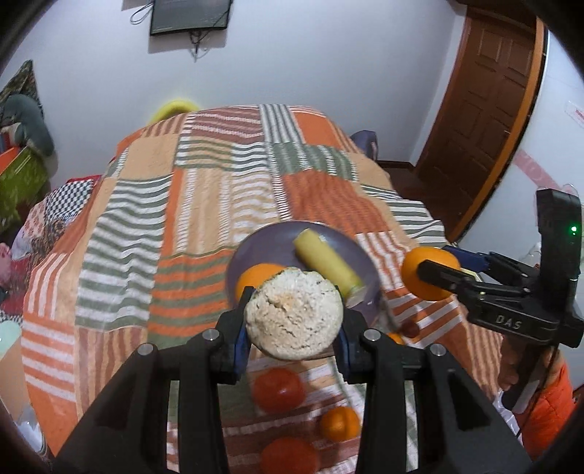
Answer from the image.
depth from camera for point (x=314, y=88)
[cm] 118.6 cm.
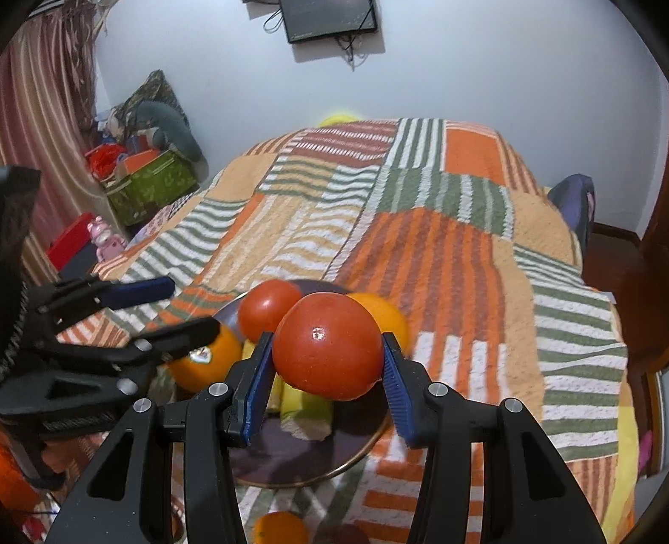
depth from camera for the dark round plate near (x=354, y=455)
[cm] 13.5 cm.
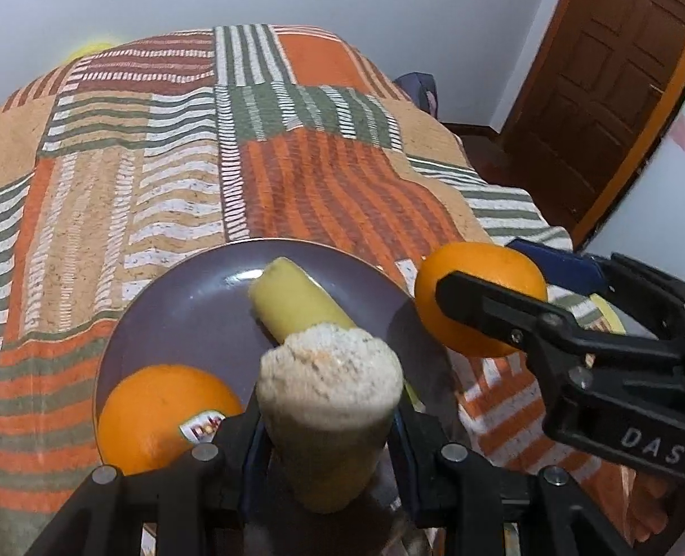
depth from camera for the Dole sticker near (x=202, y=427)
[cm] 10.9 cm.
